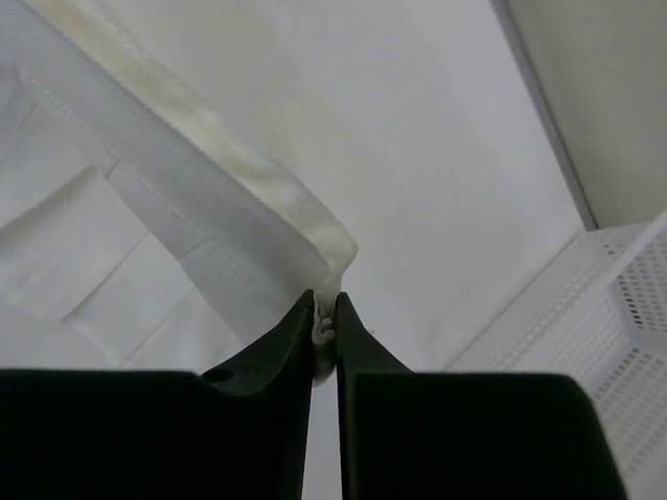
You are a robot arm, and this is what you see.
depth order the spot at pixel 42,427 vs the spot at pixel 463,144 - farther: The spot at pixel 463,144
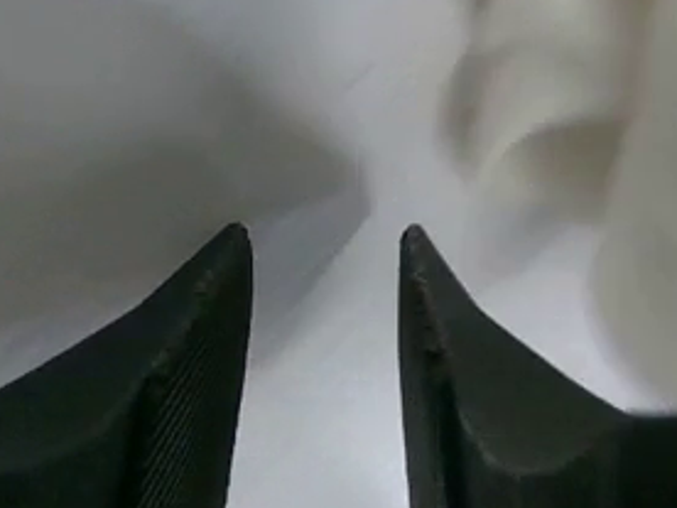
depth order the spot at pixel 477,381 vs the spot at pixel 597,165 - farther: The spot at pixel 597,165
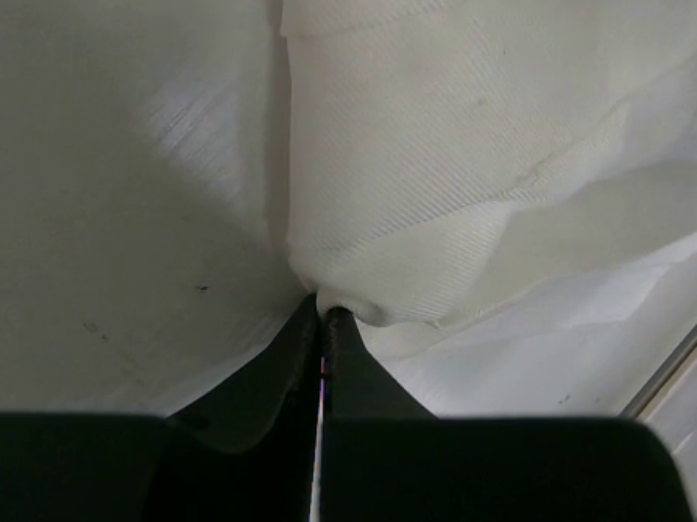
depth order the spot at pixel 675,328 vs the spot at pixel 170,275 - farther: The spot at pixel 675,328
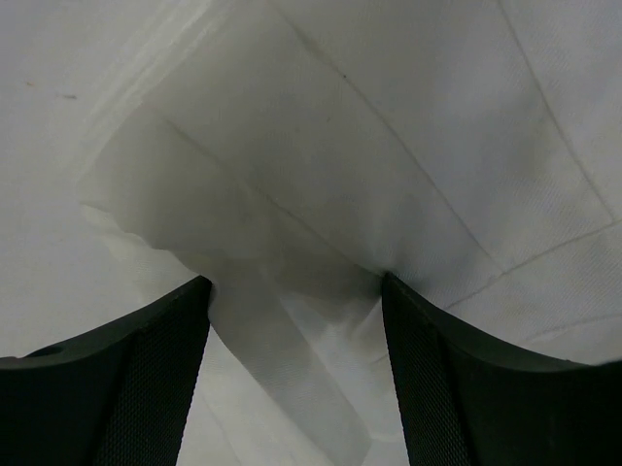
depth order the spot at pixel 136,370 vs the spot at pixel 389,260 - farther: The spot at pixel 389,260
